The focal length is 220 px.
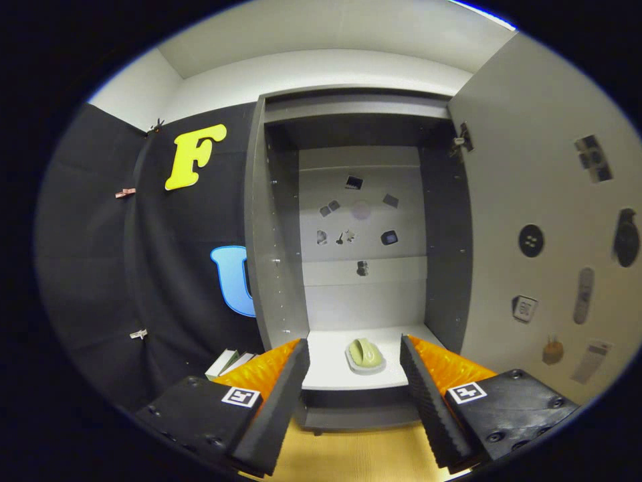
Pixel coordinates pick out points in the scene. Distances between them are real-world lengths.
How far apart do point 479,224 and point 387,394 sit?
0.549m

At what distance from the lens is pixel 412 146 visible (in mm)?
545

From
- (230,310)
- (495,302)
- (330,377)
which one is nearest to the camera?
(495,302)

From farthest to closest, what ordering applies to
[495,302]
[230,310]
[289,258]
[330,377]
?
[230,310], [289,258], [330,377], [495,302]

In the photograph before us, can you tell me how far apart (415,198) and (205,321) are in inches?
35.98

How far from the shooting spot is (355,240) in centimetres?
58.4

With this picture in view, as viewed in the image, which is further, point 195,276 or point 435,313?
point 195,276

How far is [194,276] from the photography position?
29.97 inches

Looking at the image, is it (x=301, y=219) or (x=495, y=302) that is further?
(x=301, y=219)

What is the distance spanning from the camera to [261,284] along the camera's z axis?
0.334 m

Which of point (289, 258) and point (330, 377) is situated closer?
point (330, 377)

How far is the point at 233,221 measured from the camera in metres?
0.767

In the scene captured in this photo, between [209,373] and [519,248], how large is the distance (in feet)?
2.258

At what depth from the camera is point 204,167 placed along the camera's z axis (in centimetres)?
80.7

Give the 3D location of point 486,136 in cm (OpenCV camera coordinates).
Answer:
(22.8, -18.1, 21.3)

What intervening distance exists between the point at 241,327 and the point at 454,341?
2.312 feet

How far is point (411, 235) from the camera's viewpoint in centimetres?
56.3

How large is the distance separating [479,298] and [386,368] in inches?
9.91

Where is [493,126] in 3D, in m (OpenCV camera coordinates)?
(0.225, -0.188, 0.190)

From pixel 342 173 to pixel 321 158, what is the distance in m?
0.082

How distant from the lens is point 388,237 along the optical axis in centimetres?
57.2

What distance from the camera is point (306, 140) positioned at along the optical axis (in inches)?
20.31

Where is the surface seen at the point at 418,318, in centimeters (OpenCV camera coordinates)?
(28.1, 26.1, 55.9)
